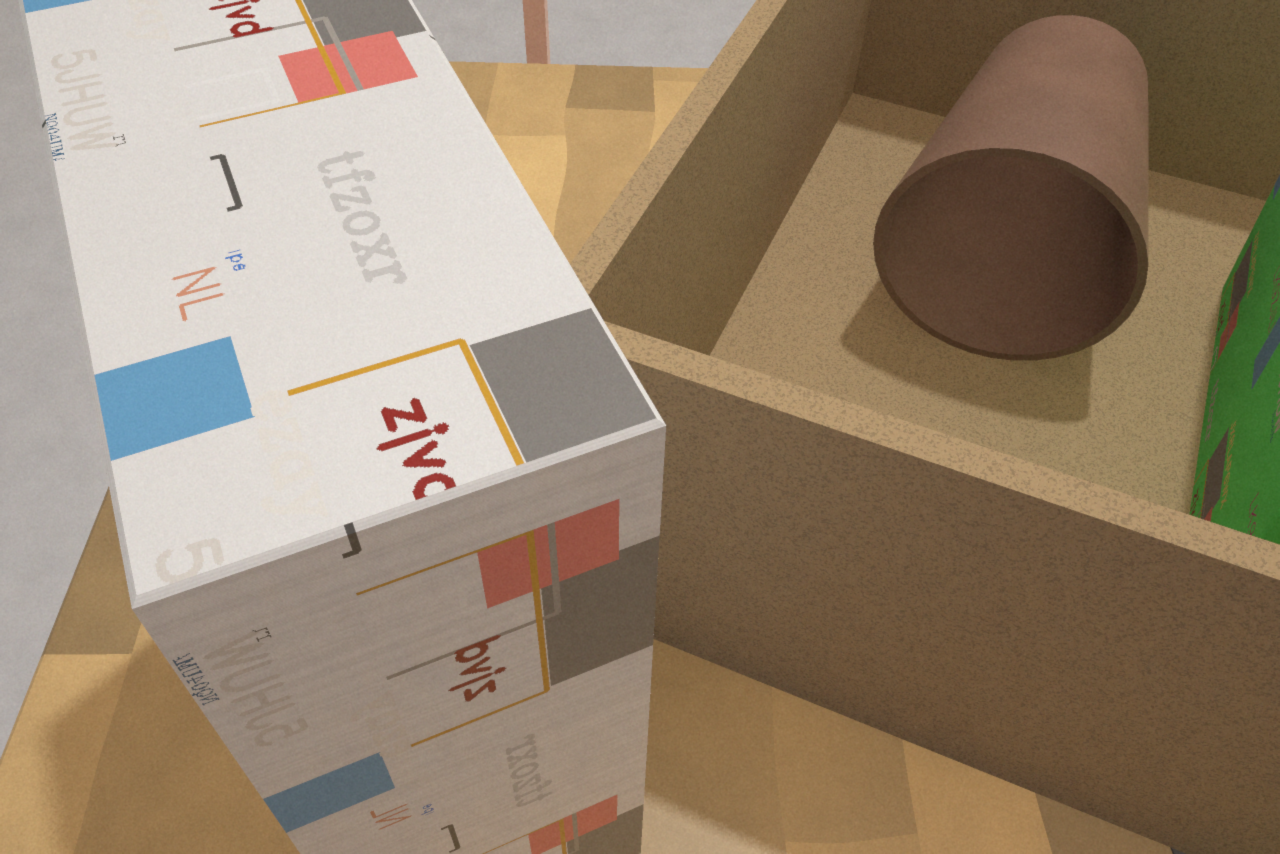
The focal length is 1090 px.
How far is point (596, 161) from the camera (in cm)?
47.3
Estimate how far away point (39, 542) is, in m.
1.326
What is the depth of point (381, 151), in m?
0.149
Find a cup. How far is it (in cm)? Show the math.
Pixel: (1026, 221)
Edge pixels: (947, 343), (1144, 67)
Apparent size = sqrt((1144 - 947)**2 + (343 - 67)**2) = 339 px
Physical size ~ 12.3 cm
Distance = focal length * physical size / apparent size = 1090 * 12.3 / 339 = 39.5 cm
